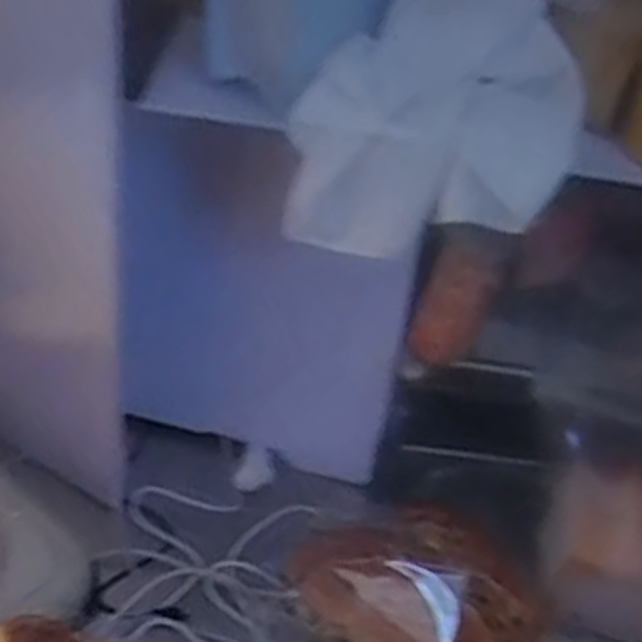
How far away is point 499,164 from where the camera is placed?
2.150 ft

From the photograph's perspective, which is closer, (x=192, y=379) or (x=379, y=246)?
(x=379, y=246)

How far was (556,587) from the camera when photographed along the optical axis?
2.552ft

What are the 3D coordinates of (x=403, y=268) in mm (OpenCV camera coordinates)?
(65, -41, 784)

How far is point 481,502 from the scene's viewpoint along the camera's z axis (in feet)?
2.98

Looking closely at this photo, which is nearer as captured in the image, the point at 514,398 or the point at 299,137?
the point at 299,137

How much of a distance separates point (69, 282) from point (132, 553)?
225mm

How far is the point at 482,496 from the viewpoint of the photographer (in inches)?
35.65

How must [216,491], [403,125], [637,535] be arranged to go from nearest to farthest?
[403,125] → [637,535] → [216,491]

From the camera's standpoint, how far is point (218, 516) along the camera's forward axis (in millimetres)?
843

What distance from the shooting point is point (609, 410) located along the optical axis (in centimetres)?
77.5

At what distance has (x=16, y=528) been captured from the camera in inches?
30.10

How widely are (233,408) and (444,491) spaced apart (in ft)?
0.70

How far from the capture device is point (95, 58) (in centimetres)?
65.0

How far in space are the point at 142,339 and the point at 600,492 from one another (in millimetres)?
407

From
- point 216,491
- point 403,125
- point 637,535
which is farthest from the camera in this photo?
point 216,491

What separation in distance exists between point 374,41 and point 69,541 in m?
0.43

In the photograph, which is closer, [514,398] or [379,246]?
[379,246]

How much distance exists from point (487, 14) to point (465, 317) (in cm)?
24.5

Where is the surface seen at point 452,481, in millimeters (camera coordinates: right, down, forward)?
(124, 151, 920)

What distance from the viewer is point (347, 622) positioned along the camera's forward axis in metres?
0.74

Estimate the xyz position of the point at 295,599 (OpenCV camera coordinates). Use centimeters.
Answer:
(-2.0, 22.2, 77.9)
